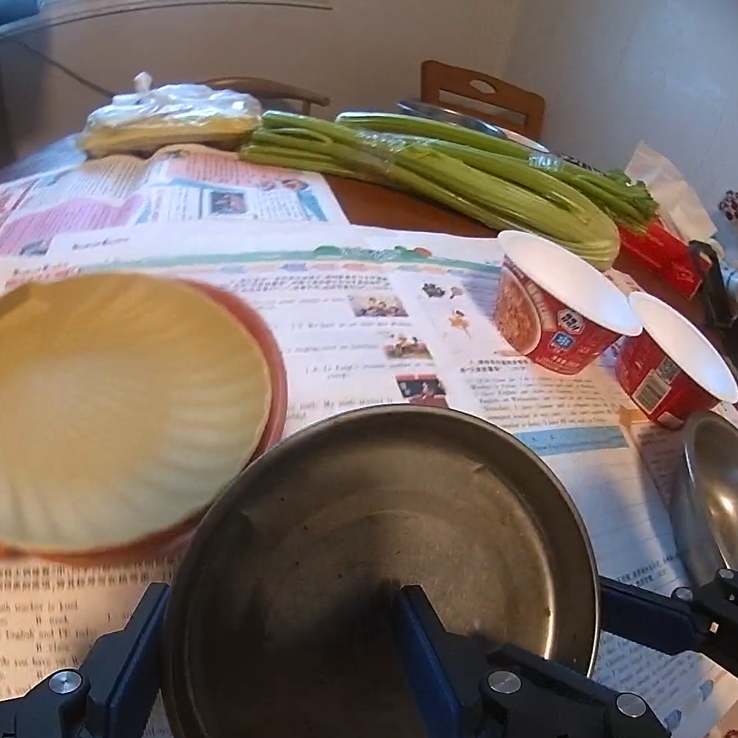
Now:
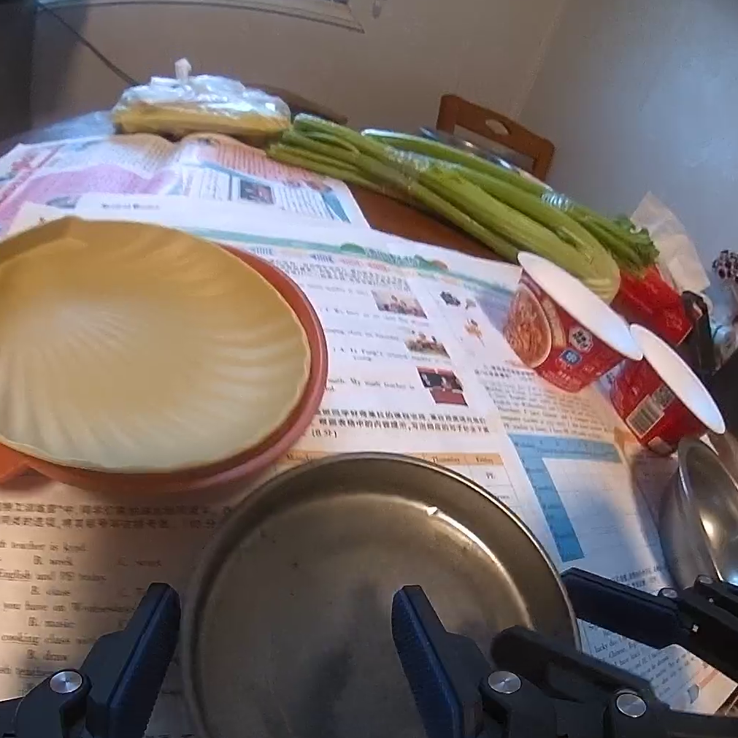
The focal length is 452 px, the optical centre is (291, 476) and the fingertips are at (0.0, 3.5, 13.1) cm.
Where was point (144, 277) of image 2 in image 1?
[107, 331]
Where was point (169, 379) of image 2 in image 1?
[137, 438]
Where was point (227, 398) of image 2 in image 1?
[192, 449]
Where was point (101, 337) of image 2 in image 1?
[71, 403]
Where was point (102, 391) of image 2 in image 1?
[75, 461]
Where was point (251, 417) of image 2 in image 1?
[214, 467]
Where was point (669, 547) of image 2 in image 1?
[681, 535]
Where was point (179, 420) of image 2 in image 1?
[149, 480]
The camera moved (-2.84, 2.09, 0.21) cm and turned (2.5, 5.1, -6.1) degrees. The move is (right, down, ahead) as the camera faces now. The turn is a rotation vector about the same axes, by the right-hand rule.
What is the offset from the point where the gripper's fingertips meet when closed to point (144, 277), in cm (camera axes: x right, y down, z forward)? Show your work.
Same point in image 1: (107, 331)
Lens distortion: noticeable, but triangulation still works here
Without the rotation = (107, 331) rotated by (-2.5, -5.1, 6.1) degrees = (77, 326)
Parallax in x = 77 - 144 = -67 px
Pixels from centre = 77 - 291 = -214 px
Depth = (focal length · move right - pixels from centre · move ahead) / parallax = (452 · (-2.84) - (-214) · 0.21) / (-67) = (-1283.68 - (-44.94)) / (-67) = -1238.74 / (-67) = 18.5 cm
Right of the camera ≈ -6.7 cm
Down from the camera ≈ -9.1 cm
From the fingertips = (right, down, depth) - fingertips = (-6.7, -9.1, 18.5) - (0.0, 3.5, 13.1) = (-6.7, -12.6, 5.4) cm
Between the fingers? no
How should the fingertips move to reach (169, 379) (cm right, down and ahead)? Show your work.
Same point in image 1: (137, 438)
Lens distortion: small
Without the rotation = (137, 438) rotated by (-2.5, -5.1, 6.1) degrees = (95, 438)
Parallax in x = 95 - 169 = -74 px
Pixels from centre = 95 - 291 = -196 px
Depth = (focal length · move right - pixels from centre · move ahead) / parallax = (452 · (-2.84) - (-196) · 0.21) / (-74) = (-1283.68 - (-41.16)) / (-74) = -1242.52 / (-74) = 16.8 cm
Right of the camera ≈ -4.7 cm
Down from the camera ≈ -3.7 cm
From the fingertips = (right, down, depth) - fingertips = (-4.7, -3.7, 16.8) - (0.0, 3.5, 13.1) = (-4.7, -7.2, 3.7) cm
Between the fingers? no
